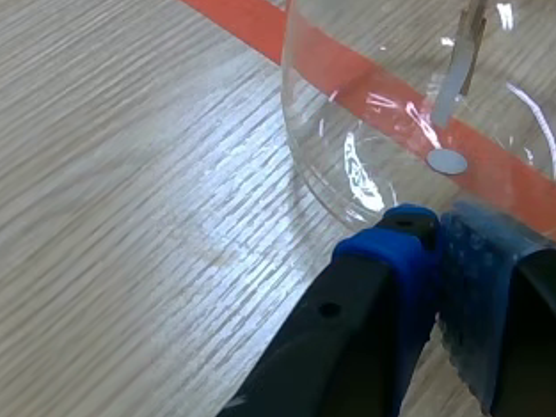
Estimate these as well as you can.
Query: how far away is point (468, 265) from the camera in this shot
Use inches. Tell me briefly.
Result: It's about 4.4 inches away.
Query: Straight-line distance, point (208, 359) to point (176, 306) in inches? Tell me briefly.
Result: My estimate is 0.7 inches.
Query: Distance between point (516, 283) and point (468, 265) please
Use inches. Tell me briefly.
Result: 0.5 inches
